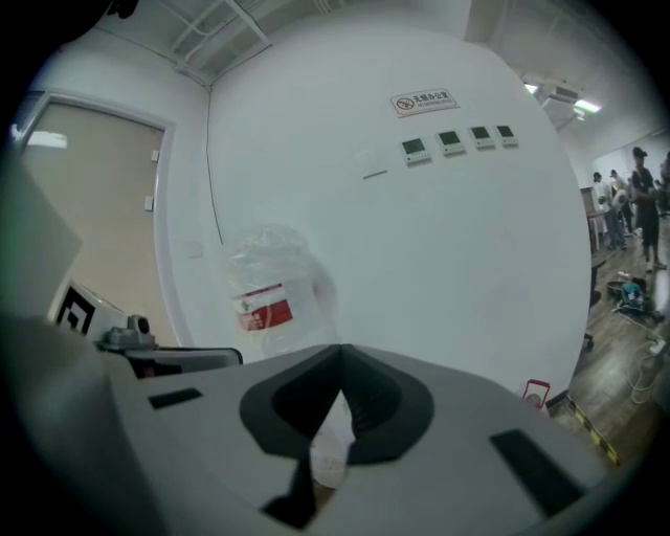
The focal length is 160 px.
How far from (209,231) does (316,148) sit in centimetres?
72.9

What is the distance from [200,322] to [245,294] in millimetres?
631

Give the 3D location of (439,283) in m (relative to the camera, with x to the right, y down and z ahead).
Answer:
(0.321, 0.052, 0.454)

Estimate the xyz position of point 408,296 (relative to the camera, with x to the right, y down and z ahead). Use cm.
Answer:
(23.0, 9.9, 48.9)

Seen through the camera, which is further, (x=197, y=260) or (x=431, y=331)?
(x=197, y=260)

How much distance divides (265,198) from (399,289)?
0.644 meters

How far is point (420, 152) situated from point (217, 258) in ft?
3.402

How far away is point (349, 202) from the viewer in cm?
51.3

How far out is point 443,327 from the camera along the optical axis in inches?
18.10

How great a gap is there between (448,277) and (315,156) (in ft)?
2.093

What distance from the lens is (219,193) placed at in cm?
70.2

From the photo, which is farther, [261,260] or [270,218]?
[270,218]

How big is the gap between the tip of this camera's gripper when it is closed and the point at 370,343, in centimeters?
51.2

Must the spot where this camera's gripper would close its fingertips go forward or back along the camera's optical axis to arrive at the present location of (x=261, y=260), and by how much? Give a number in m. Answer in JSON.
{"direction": "forward", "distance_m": 0.249}

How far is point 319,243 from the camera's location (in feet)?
1.843

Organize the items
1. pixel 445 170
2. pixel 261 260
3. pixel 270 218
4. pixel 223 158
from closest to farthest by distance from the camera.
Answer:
1. pixel 261 260
2. pixel 445 170
3. pixel 270 218
4. pixel 223 158

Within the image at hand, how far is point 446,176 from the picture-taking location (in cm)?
40.6

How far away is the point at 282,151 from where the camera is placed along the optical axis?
564 millimetres

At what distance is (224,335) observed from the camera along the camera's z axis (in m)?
0.752

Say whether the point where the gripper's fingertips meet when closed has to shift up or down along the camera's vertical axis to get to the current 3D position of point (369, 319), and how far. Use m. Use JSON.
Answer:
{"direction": "down", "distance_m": 0.135}

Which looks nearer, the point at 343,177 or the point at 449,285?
the point at 449,285

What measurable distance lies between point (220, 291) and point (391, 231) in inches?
35.68

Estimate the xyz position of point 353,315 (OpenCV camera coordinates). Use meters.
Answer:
(0.053, 0.177, 0.554)

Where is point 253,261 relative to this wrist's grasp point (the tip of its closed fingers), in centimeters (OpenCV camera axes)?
(-19.6, -6.7, 24.3)

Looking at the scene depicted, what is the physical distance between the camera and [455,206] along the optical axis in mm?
411

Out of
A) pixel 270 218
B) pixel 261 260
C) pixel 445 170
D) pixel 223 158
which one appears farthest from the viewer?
pixel 223 158

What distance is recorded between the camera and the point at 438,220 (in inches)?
17.14
